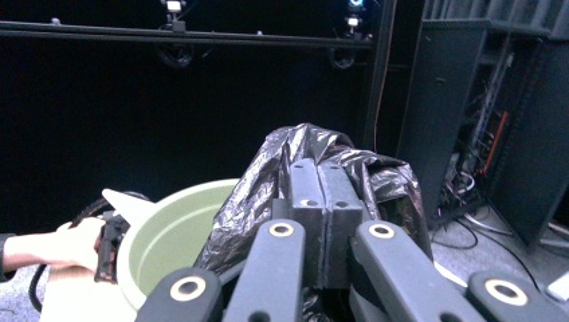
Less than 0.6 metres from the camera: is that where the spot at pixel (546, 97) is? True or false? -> False.
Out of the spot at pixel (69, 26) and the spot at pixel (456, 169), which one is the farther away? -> The spot at pixel (456, 169).
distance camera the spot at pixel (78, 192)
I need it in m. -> About 1.17 metres.
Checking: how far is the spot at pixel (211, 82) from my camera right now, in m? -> About 1.24 metres.
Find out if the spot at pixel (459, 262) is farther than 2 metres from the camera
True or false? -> False.
